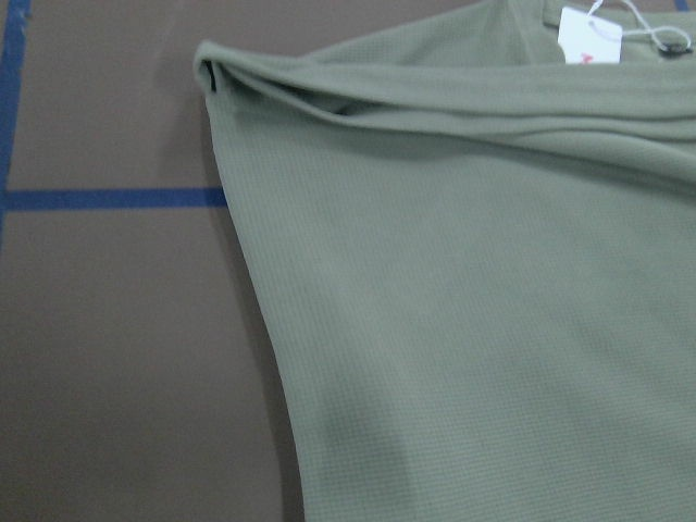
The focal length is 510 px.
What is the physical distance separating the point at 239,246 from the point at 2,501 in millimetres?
130

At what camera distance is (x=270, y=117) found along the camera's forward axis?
0.809 ft

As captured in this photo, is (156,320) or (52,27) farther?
(52,27)

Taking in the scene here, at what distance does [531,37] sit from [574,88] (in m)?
0.040

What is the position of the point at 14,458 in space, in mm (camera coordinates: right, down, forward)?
(-125, 73, 188)

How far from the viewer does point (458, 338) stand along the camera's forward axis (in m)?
0.229

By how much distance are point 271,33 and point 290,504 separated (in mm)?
227

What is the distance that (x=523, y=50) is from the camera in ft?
0.956

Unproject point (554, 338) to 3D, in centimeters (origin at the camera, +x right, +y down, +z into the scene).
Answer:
(9.7, 3.5, 23.9)

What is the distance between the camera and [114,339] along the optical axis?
20.7 cm

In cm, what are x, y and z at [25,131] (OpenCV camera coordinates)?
(-14.6, -6.0, 22.8)

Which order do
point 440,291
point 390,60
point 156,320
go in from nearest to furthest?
point 156,320, point 440,291, point 390,60

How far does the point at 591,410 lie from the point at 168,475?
184mm

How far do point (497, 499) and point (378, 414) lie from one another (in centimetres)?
6.1

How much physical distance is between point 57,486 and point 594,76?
0.334m

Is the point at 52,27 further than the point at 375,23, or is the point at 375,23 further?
the point at 375,23

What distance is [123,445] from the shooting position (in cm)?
19.5

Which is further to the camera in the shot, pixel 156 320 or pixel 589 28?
pixel 589 28

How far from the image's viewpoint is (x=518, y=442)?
220 millimetres

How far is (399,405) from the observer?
0.207 metres

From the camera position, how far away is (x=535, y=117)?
10.87 inches

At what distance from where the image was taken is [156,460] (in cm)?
19.5

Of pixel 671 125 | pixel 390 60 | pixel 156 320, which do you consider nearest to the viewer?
pixel 156 320
